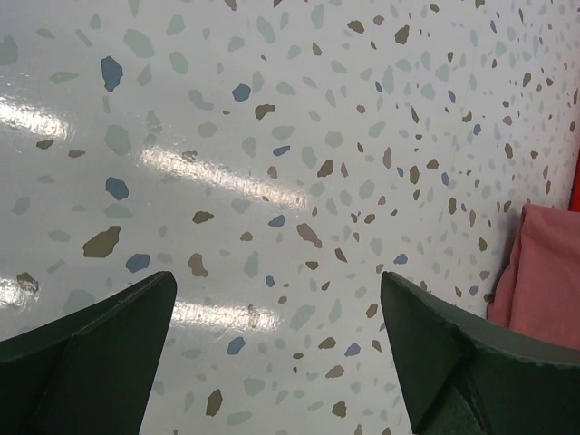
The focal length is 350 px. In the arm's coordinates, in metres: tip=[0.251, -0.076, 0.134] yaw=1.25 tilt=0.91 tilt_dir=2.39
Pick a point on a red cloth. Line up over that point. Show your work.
Red cloth: at (536, 304)
Going straight down, the gripper lands at: (199, 247)
Offset right in the image ≈ 0.389 m
Offset up in the image ≈ -0.086 m
Image right, in the arm's axes = (cos(yaw), sin(yaw)) = (cos(1.25), sin(1.25)) = (0.315, 0.949)
Image up, in the arm's axes = (-sin(yaw), cos(yaw)) = (-0.949, 0.315)
Move = offset right × image right + offset up × image up = 0.389 × (0.315, 0.949) + (-0.086) × (-0.949, 0.315) = (0.204, 0.342) m
New position = tip + move = (0.251, -0.076) + (0.204, 0.342) = (0.455, 0.266) m
Distance to move = √(0.204² + 0.342²) = 0.398 m
Lined up before the move (within 0.02 m)? 0.398 ≥ 0.02, so no
